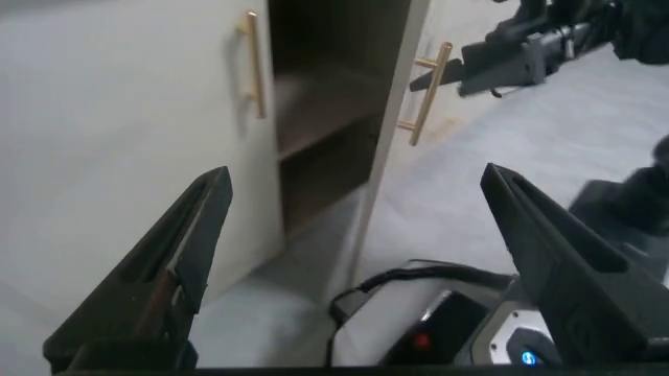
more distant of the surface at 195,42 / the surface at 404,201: the surface at 404,201
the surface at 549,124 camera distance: 151.3 cm
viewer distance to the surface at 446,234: 105.0 cm
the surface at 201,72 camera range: 38.4 cm
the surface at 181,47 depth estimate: 34.9 cm
